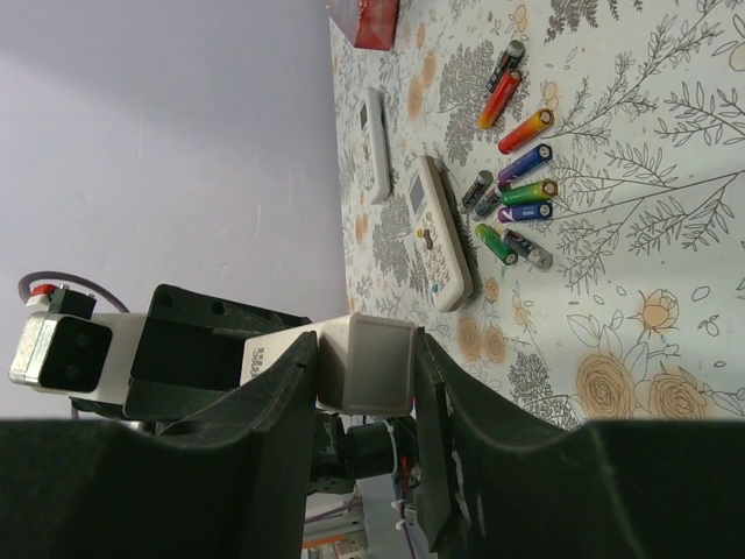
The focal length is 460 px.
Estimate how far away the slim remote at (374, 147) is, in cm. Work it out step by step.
Real size ≈ 13.4 cm
Opposite edges: (372, 87), (377, 202)
Size in pixels = √((377 - 372)² + (202 - 87)²) = 115 px
Distance = focal length · real size / size in pixels = 460 · 13.4 / 115 = 53.6 cm
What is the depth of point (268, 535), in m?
0.057
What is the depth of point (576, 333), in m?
0.246
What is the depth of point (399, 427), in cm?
54.3
